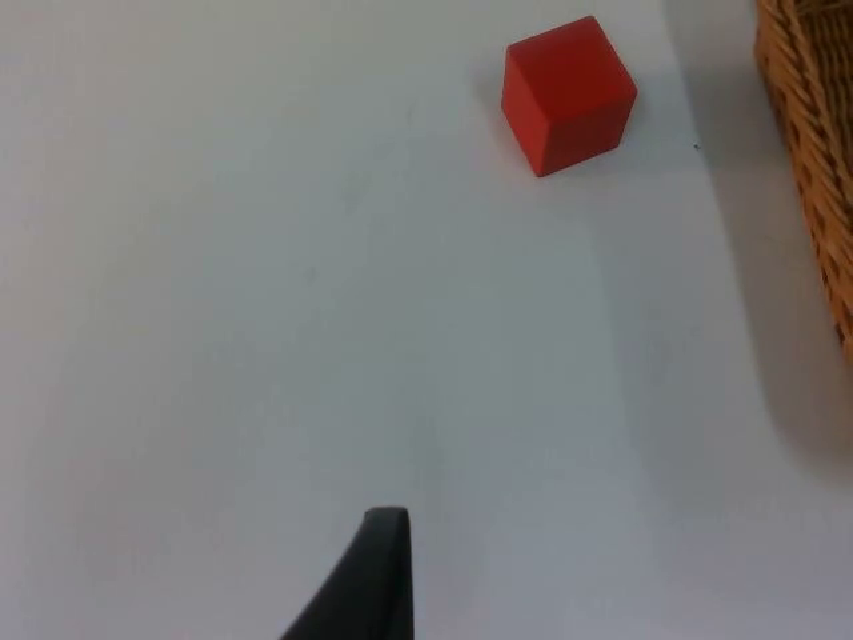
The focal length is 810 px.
If the robot picked up the basket at (804, 43), which horizontal direction would it need to carry it to reach the red cube at (569, 92)?
left
Is the red cube at (569, 92) narrow enough for the fingers, given they open to 5 centimeters? (Y/N)
N
